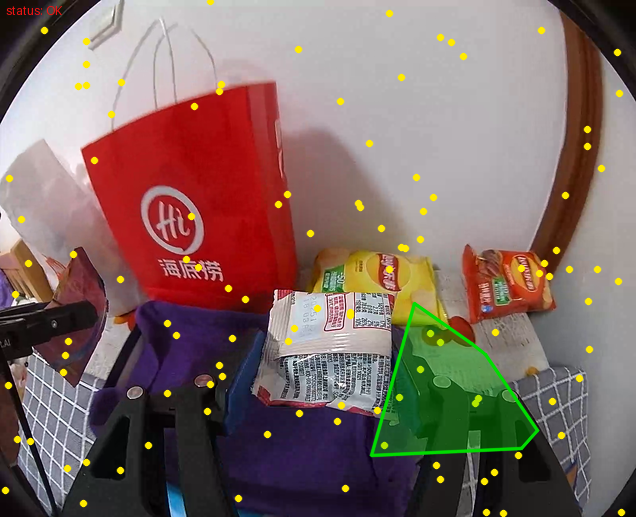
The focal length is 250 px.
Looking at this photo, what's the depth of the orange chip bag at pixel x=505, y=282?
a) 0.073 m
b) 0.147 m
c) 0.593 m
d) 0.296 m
d) 0.296 m
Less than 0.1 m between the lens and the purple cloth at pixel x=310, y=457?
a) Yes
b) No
b) No
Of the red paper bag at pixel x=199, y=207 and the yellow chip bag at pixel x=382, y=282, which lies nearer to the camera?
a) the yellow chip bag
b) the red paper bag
b) the red paper bag
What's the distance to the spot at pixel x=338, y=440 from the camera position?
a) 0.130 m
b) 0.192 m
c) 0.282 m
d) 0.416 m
b) 0.192 m
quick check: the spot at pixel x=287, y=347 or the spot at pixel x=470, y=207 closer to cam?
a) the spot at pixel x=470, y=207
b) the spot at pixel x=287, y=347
b) the spot at pixel x=287, y=347
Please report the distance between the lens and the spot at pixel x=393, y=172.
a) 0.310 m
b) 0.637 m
a) 0.310 m
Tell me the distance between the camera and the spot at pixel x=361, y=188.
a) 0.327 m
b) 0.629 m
a) 0.327 m
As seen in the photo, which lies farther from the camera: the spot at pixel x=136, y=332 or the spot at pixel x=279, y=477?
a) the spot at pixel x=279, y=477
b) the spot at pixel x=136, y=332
b) the spot at pixel x=136, y=332
